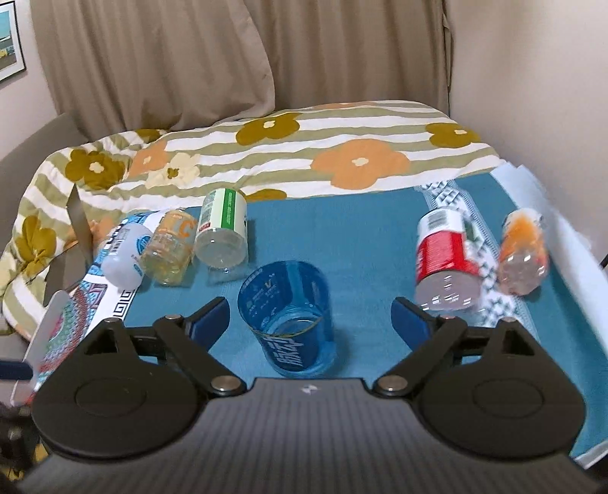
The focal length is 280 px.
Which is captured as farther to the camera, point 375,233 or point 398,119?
point 398,119

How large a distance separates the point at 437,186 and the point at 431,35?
3.849 feet

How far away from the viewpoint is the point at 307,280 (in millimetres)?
220

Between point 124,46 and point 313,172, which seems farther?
point 124,46

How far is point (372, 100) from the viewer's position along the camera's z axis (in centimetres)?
122.8

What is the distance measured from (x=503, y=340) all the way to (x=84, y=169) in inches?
55.39

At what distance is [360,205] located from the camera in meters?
0.39

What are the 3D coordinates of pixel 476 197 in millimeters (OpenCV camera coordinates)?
(249, -58, 364)

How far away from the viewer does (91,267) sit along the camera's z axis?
0.36 m

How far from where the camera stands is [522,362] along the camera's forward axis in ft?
0.17

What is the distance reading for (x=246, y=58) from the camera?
1064 millimetres

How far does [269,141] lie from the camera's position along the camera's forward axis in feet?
3.25

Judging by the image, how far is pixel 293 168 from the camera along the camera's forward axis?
84.0 centimetres

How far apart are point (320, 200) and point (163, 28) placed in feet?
4.33

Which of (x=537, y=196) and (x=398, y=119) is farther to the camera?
(x=398, y=119)

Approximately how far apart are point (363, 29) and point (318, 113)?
1.779 feet

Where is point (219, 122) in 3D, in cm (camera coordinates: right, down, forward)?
(-44.3, -57.5, 129.7)

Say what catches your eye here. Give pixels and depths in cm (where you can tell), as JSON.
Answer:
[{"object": "teal cloth", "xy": [353, 243], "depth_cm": 33.4}, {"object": "clear blue plastic cup", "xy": [290, 317]}, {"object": "red-labelled bottle", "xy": [447, 262], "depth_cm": 21.9}]
